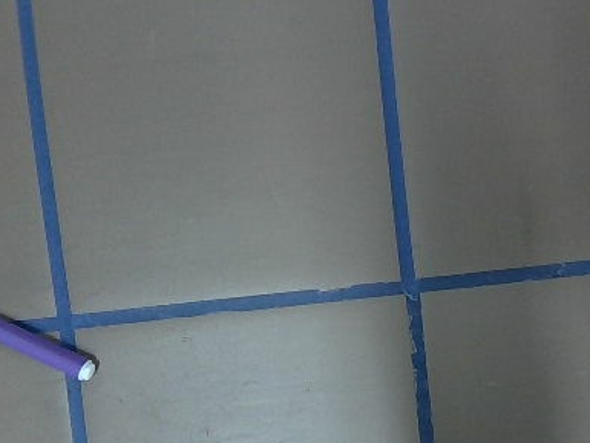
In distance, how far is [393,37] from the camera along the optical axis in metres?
0.485

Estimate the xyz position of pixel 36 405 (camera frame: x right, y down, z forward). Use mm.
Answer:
(-178, 128, 504)

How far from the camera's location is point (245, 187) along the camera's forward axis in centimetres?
49.3

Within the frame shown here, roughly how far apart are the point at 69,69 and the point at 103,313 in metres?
0.167

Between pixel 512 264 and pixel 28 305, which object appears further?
pixel 28 305

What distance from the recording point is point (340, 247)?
48.6cm

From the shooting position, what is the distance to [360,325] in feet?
1.586

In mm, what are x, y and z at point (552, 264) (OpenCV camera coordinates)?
(177, 29, 472)

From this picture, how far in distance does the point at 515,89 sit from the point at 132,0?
0.873ft

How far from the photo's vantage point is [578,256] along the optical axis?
47.1cm

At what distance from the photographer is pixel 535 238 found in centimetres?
47.4

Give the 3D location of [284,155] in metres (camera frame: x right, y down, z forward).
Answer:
(-0.007, -0.045, 0.491)

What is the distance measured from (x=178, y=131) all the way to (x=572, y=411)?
0.333 meters

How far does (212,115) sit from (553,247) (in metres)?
0.251

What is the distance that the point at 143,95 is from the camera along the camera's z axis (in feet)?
1.642

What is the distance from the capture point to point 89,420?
500 mm

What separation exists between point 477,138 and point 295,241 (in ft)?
0.470

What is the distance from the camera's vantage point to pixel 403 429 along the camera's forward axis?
1.573 feet

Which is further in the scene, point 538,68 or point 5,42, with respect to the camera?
point 5,42

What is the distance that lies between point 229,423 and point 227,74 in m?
0.240
